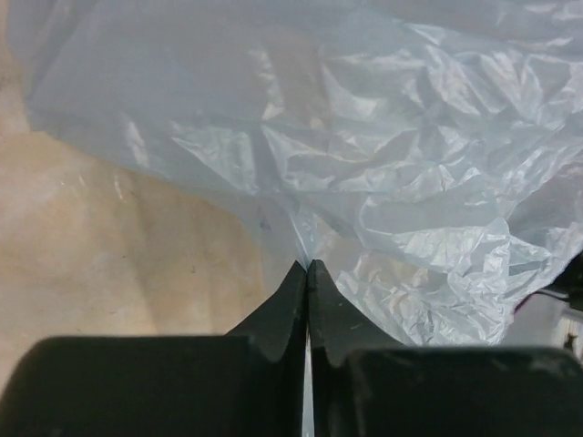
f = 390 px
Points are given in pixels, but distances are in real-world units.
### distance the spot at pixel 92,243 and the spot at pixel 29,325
about 3.4 centimetres

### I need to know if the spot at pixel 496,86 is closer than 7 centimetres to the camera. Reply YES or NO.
NO

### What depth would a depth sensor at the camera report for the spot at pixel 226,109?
about 14.8 centimetres

